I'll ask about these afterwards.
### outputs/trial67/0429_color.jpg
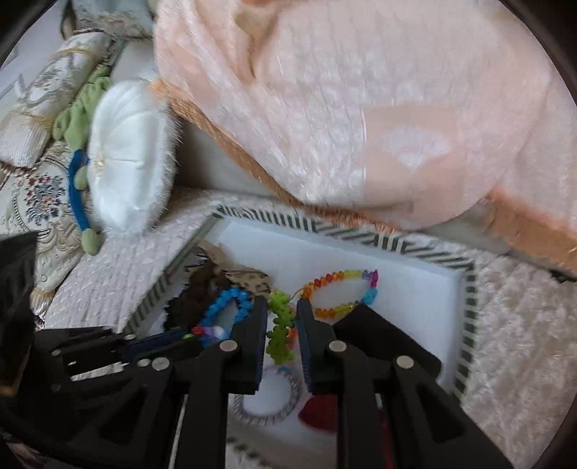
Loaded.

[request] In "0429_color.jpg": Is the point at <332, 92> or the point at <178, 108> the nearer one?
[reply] The point at <332, 92>
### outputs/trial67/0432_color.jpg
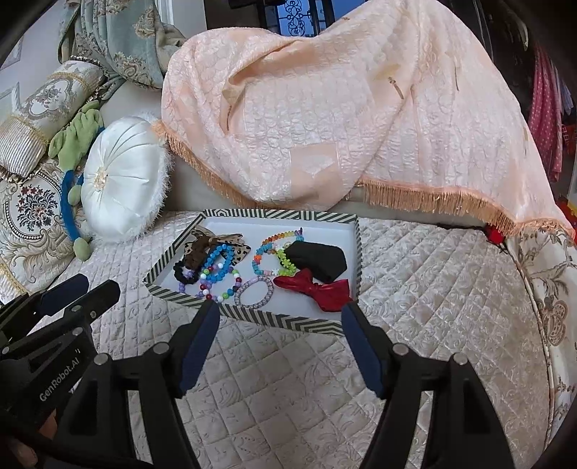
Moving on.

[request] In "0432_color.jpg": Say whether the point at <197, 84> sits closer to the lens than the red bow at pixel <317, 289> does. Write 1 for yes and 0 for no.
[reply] 0
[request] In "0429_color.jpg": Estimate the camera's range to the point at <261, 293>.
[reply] 8 in
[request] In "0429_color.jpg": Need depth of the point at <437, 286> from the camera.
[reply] 7 in
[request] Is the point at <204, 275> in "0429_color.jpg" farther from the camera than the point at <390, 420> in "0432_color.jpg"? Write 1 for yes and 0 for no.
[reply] 1
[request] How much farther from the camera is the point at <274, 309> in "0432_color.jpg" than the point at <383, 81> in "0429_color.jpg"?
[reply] 6 in
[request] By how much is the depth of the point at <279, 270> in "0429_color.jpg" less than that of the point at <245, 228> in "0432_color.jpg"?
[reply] 8 in
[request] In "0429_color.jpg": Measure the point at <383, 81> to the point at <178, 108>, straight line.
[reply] 13 in
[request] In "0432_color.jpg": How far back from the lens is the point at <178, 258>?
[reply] 16 in
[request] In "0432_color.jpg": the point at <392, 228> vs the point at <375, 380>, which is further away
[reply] The point at <392, 228>
